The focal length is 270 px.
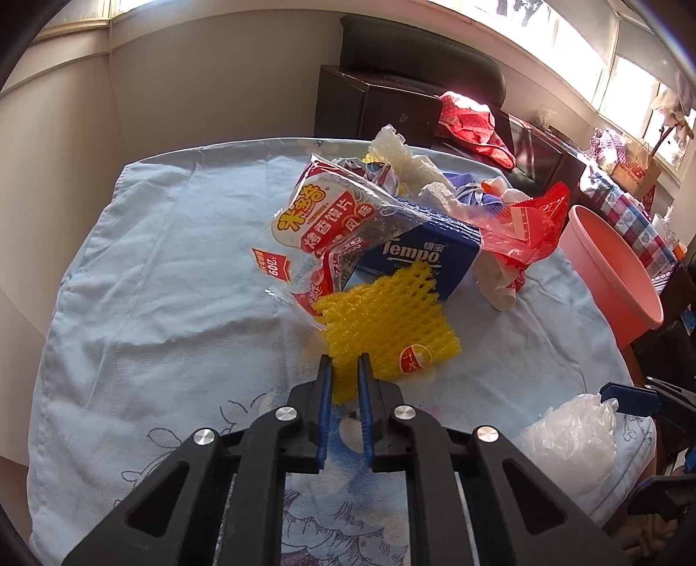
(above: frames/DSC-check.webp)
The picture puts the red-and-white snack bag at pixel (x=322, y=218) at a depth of 114 millimetres.
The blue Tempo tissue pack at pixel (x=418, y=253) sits 153 millimetres from the camera.
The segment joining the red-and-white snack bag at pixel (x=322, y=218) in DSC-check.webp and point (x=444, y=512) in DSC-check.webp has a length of 114 millimetres.
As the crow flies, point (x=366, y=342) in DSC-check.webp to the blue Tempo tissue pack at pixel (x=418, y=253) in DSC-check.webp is 64 millimetres.
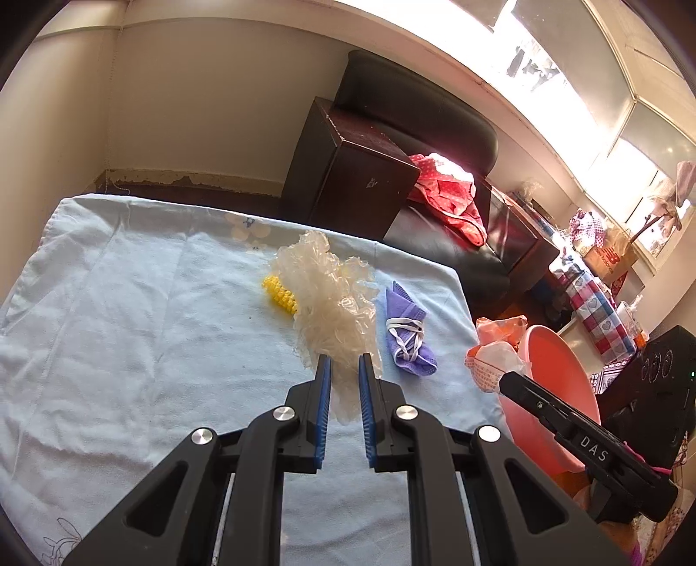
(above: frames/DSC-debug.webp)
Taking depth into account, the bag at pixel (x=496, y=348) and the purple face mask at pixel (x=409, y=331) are 81 millimetres apart.
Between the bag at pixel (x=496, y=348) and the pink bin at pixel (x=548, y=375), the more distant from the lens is the pink bin.
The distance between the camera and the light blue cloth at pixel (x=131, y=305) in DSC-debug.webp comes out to 163 millimetres.
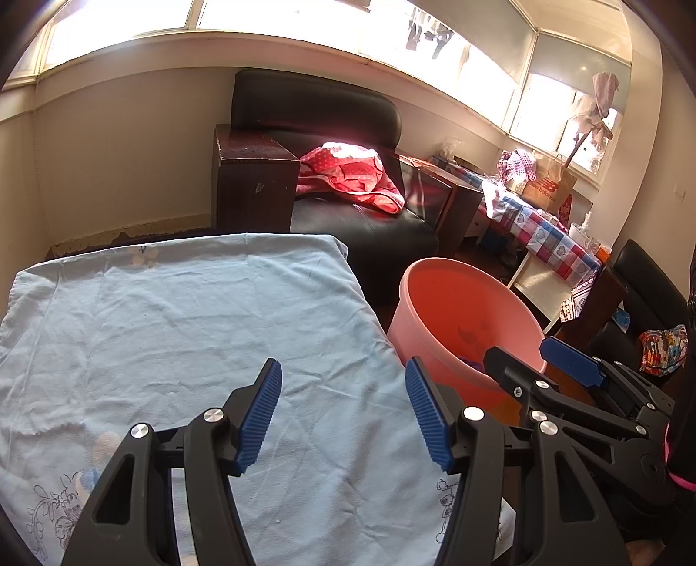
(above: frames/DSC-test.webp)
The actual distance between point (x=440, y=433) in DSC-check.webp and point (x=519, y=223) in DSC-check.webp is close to 129 millimetres.
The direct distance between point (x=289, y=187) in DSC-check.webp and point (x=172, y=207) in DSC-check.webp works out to 116 millimetres.
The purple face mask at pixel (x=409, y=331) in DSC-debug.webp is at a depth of 237 millimetres.
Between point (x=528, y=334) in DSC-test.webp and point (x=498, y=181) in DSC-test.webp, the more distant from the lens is point (x=498, y=181) in DSC-test.webp.
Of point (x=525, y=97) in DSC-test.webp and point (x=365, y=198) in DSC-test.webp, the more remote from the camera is point (x=525, y=97) in DSC-test.webp.
